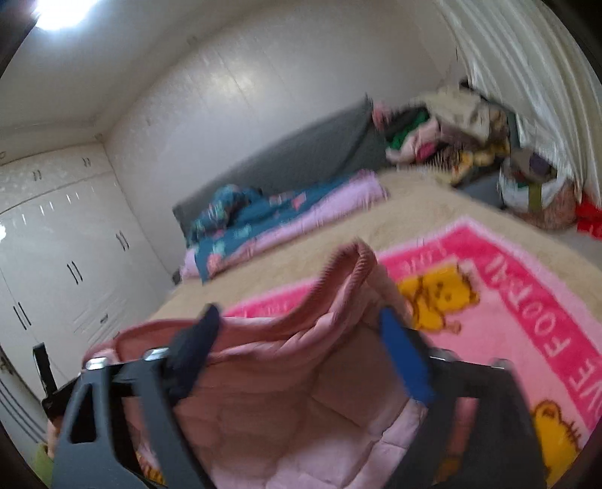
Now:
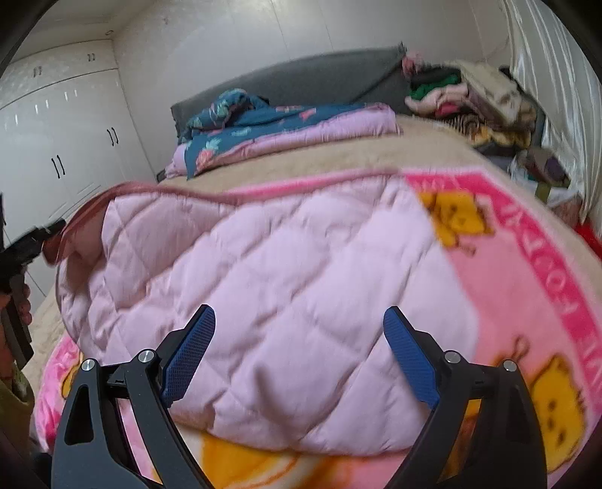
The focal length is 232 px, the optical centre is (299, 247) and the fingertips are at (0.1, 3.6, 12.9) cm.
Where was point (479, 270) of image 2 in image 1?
[465, 344]
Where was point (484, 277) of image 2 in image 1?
[470, 349]
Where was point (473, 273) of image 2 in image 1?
[460, 348]
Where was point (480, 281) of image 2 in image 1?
[466, 353]
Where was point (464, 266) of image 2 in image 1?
[451, 344]
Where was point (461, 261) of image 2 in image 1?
[448, 341]
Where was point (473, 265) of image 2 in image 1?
[460, 340]
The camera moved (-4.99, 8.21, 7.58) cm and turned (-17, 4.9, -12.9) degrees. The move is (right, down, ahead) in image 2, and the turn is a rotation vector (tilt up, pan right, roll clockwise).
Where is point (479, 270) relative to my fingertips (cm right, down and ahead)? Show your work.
Match in image 1: (465, 344)
Lens distortion: too large to triangulate
Depth by eye ~ 23.9 cm
Right of the camera ~ 24.2 cm
Down from the camera ~ 3.1 cm
Offset = (right, down, depth) - fingertips = (24.2, 3.1, 23.9) - (0.1, 3.6, 12.9) = (24.1, -0.5, 11.0) cm
Between the fingers? no
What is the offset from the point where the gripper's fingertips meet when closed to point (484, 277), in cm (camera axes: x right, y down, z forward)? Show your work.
Match in image 1: (470, 349)
Lens distortion: too large to triangulate
Depth by eye ~ 22.7 cm
Right of the camera ~ 24.1 cm
Down from the camera ~ 4.0 cm
Offset = (right, down, depth) - fingertips = (24.1, 4.0, 22.7) - (0.1, 3.6, 12.9) = (24.0, 0.4, 9.8) cm
Between the fingers? no
